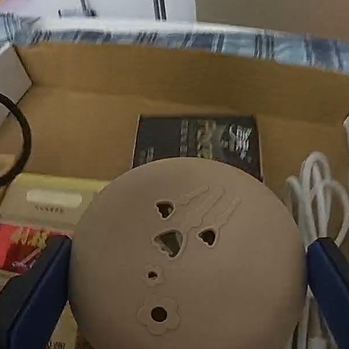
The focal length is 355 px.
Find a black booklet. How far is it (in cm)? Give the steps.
Position in the image: (200, 136)
Edge pixels: (135, 136), (259, 148)
Size in pixels = √((259 - 135)² + (148 - 136)²) = 125 px
True size ≈ 6.4 cm
Distance from the camera = focal length · true size / size in pixels = 355 · 6.4 / 125 = 18.2 cm
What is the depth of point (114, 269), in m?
0.104
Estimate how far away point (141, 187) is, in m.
0.121
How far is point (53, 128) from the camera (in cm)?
21.9
